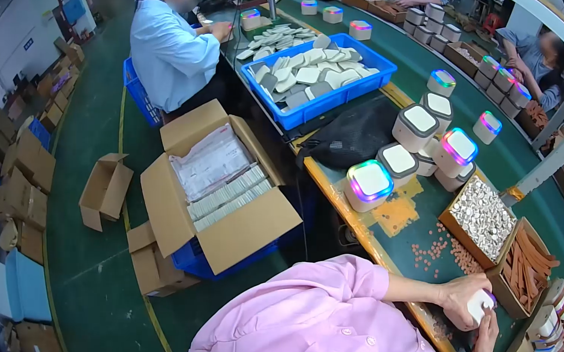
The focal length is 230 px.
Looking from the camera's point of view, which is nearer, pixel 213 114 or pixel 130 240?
pixel 213 114

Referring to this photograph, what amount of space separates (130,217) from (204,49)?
1.216 metres

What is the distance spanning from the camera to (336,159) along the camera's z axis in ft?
1.747

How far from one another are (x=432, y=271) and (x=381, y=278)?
175 millimetres

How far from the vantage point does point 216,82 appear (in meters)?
1.049

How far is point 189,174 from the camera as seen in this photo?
2.882 feet

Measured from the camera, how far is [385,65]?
0.640m

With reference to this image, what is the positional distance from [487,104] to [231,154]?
1.083 meters

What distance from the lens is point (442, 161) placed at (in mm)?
425

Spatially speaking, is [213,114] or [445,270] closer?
[445,270]

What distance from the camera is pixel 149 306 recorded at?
3.168 feet

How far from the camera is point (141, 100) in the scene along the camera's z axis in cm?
116.3

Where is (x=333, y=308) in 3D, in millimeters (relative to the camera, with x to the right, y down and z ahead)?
(53, 147, 221)

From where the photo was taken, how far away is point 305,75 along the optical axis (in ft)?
2.070

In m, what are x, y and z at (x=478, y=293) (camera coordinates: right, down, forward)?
(0.360, 0.230, 0.272)

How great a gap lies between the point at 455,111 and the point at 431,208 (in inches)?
16.83

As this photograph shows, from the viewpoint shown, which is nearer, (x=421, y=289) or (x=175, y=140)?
(x=421, y=289)

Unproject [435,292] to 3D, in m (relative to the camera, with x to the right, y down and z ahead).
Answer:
(0.269, 0.217, 0.308)

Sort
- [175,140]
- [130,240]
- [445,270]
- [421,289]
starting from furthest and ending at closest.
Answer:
[130,240], [175,140], [445,270], [421,289]

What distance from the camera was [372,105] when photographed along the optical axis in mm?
547

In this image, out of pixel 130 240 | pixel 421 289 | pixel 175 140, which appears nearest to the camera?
pixel 421 289

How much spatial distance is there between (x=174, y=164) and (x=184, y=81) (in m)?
0.356

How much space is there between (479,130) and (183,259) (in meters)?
1.148
